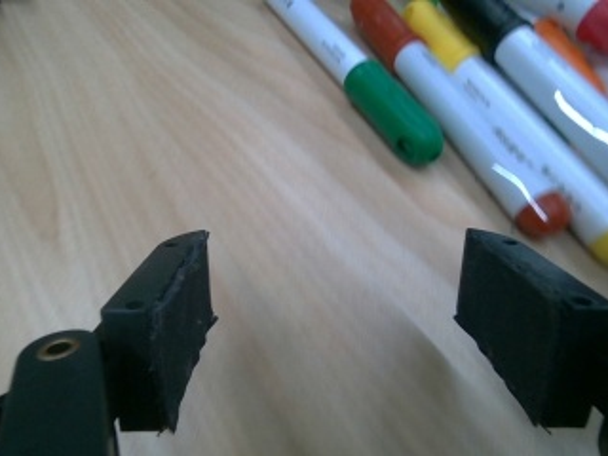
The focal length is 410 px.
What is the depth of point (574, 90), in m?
0.131
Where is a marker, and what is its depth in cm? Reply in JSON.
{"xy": [382, 99], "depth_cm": 14.9}
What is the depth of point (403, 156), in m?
0.147
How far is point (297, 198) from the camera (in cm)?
14.2
